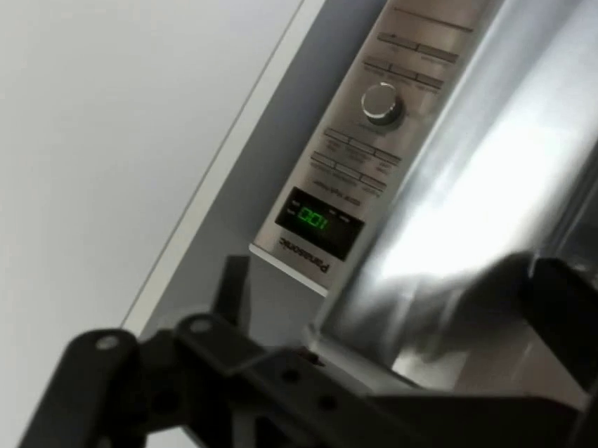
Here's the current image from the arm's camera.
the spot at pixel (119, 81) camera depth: 19.0 in
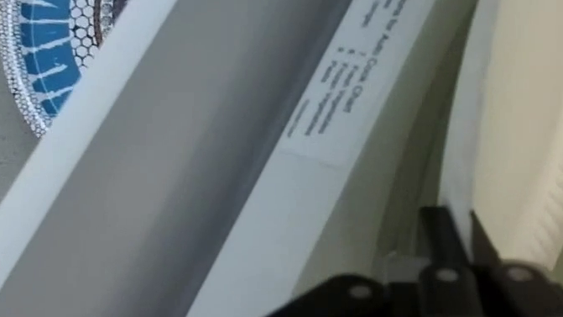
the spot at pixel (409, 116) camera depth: 7.5 in
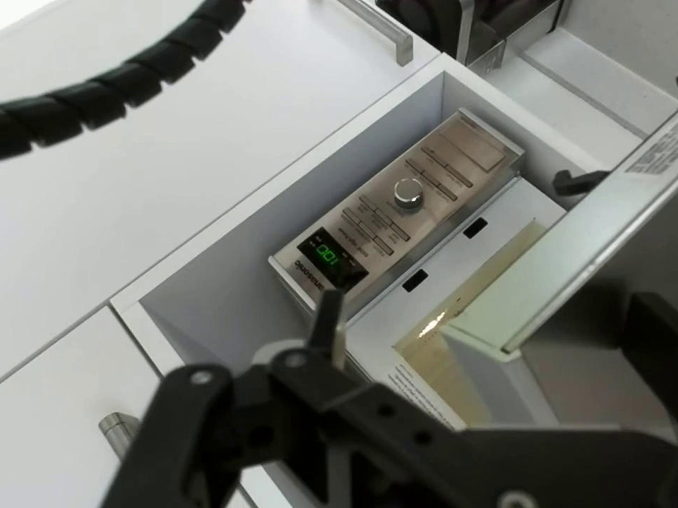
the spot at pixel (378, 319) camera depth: 18.6 in
